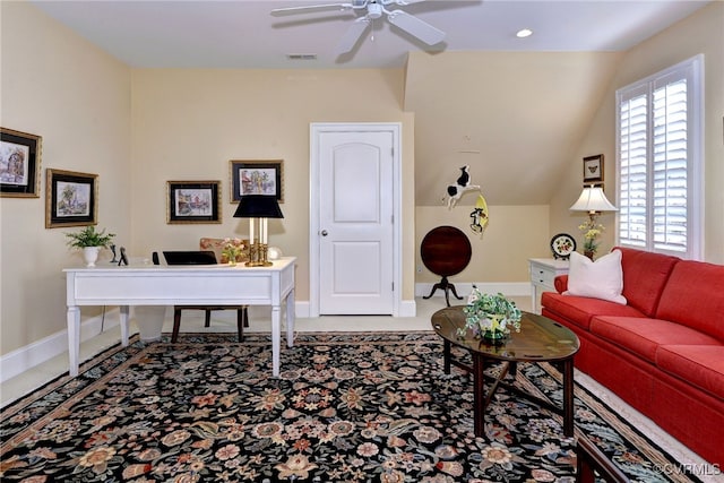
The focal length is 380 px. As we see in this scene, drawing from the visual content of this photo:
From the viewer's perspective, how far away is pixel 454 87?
4.04 m

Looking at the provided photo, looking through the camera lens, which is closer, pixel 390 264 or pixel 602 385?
pixel 602 385

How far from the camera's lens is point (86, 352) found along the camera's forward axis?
128 inches

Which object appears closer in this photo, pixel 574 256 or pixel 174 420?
pixel 174 420

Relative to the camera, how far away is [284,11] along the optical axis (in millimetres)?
2293

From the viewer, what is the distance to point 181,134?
14.1 feet

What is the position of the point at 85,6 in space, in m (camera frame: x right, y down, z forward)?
(-2.13, -1.81, 2.94)

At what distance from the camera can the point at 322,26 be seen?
325 centimetres

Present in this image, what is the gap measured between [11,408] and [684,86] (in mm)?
5173

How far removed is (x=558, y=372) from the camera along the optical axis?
8.93 ft

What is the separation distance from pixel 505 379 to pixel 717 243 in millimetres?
1891

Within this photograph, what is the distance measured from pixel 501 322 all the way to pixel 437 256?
3.12m

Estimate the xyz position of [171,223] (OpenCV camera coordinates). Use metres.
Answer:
(-2.17, -0.21, 4.33)

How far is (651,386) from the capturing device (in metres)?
2.09

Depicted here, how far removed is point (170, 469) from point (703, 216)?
12.6ft

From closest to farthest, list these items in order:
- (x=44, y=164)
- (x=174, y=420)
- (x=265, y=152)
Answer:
(x=174, y=420) < (x=44, y=164) < (x=265, y=152)

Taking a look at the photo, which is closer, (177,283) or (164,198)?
(177,283)

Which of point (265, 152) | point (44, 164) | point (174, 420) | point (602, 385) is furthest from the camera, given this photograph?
point (265, 152)

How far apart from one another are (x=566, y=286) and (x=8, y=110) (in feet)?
15.0

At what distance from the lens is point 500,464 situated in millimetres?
1769

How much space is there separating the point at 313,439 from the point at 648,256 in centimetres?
279

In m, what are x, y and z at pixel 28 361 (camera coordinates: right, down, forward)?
(-2.56, 0.92, 2.93)

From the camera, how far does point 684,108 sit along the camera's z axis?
298 cm
